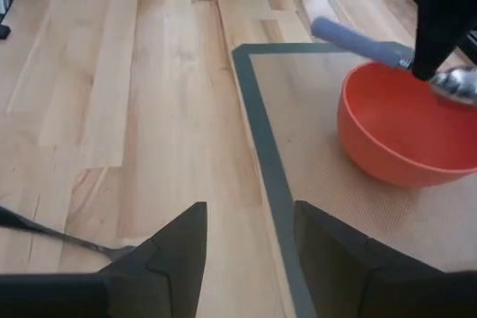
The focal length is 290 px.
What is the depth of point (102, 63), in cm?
39.8
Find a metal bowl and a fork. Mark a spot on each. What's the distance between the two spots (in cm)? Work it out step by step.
Metal bowl: at (467, 85), depth ≈ 23.9 cm
Fork: at (30, 223), depth ≈ 26.3 cm
Difference across the image ≈ 39.5 cm
Depth difference = 26.3 − 23.9 = 2.4 cm
Total distance = √(difference across the image² + depth difference²) = √(39.5² + 2.4²) = 39.6 cm
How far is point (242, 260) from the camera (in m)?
0.258
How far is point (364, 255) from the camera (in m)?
0.065
